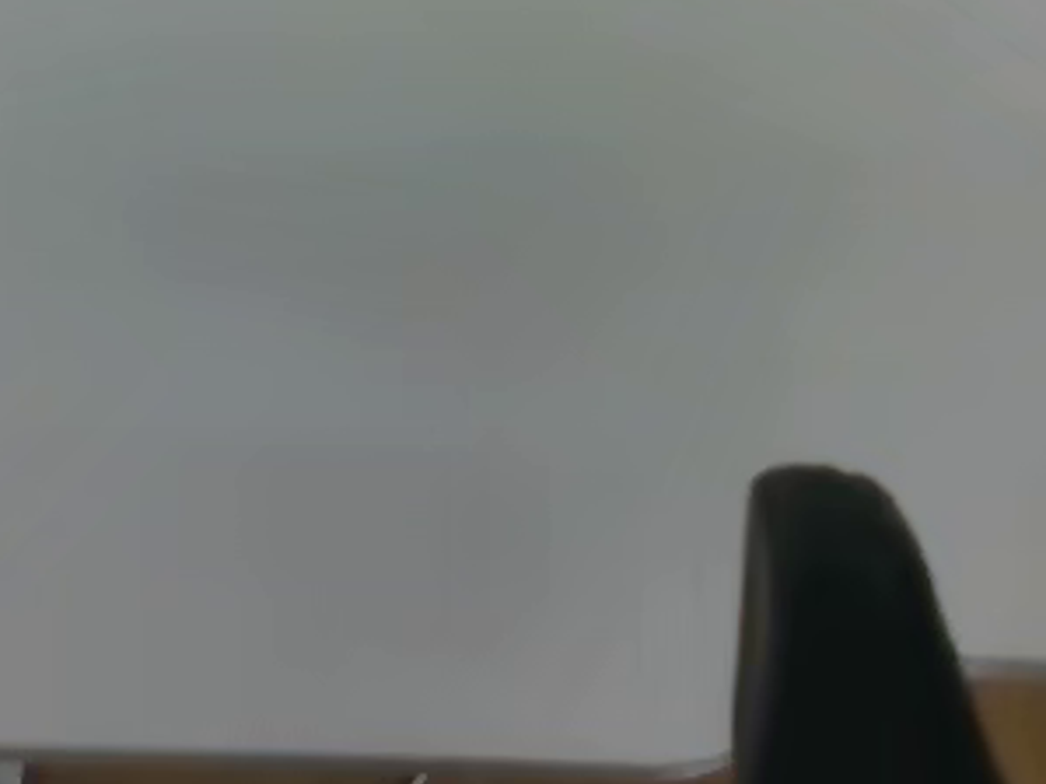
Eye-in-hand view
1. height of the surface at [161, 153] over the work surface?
Roughly 0.0in
